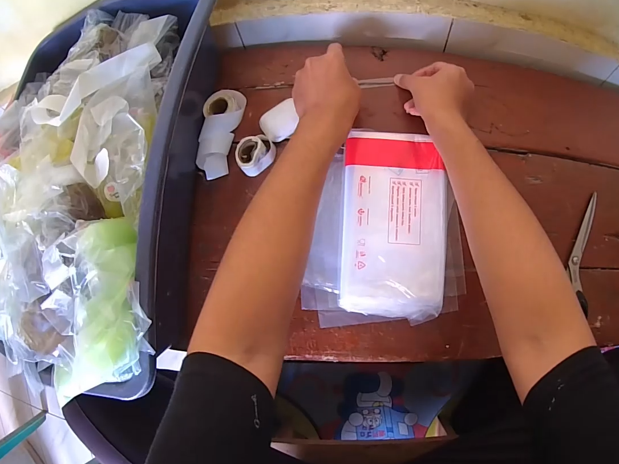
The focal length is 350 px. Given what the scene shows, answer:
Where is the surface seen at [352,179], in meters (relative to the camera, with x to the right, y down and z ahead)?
(0.050, -0.063, 0.413)

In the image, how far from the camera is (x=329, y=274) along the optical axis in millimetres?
408

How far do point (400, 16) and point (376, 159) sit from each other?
0.217 m

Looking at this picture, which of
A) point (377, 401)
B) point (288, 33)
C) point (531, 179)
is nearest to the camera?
point (531, 179)

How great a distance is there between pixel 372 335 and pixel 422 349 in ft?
0.210

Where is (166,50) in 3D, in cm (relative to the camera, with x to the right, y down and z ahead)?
(-19.9, -24.6, 39.8)

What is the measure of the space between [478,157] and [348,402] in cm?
57.0

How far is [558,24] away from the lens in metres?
0.363

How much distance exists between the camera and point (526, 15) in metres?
0.370

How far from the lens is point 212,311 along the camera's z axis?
0.254 meters

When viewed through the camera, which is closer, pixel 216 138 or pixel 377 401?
pixel 216 138

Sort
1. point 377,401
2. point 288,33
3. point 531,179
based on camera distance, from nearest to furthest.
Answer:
point 531,179 → point 288,33 → point 377,401

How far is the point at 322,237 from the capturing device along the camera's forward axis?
0.418 metres

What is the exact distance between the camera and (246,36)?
0.463m

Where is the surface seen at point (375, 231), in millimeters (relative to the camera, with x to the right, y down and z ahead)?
(75, 0, 397)

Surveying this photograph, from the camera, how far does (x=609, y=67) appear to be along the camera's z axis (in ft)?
1.189

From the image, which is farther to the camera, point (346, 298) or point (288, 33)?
point (288, 33)

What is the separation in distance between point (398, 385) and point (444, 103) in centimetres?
54.6

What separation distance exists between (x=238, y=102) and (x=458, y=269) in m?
0.346

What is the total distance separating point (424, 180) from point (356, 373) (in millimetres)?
439

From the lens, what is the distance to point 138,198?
1.011ft

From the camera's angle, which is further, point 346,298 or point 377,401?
point 377,401

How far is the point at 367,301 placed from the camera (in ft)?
1.274
